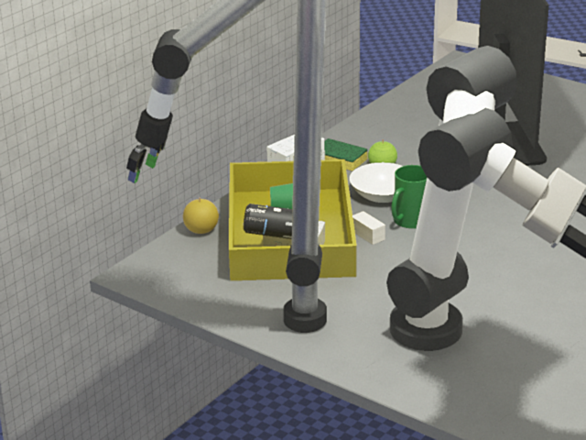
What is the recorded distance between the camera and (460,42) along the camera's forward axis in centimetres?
433.5

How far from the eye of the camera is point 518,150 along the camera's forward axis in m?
3.369

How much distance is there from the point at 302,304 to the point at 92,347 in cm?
96.1

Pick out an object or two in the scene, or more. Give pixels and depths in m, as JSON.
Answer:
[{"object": "bowl", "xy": [374, 181], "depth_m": 3.247}, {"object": "monitor", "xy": [526, 54], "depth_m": 3.118}]

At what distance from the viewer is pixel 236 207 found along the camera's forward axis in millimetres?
3168

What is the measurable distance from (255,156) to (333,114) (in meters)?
0.369

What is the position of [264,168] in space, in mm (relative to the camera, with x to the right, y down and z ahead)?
(-65, -117, 3202)

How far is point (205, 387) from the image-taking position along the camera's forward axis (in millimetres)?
3992

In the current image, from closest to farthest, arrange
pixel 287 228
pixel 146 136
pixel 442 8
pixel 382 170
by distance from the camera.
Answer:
pixel 146 136, pixel 287 228, pixel 382 170, pixel 442 8

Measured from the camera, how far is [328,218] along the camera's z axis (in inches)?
122.78

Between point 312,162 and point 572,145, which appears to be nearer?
point 312,162

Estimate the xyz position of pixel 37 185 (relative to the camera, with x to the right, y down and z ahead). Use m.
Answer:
(-0.574, -0.077, 3.190)

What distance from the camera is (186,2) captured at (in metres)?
3.430

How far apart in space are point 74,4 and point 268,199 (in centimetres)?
60.9

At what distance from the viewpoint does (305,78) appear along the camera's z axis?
248.9 centimetres

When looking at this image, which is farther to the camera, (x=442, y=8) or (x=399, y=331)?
(x=442, y=8)

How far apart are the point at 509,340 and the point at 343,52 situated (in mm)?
1564

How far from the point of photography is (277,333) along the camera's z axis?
2.743 metres
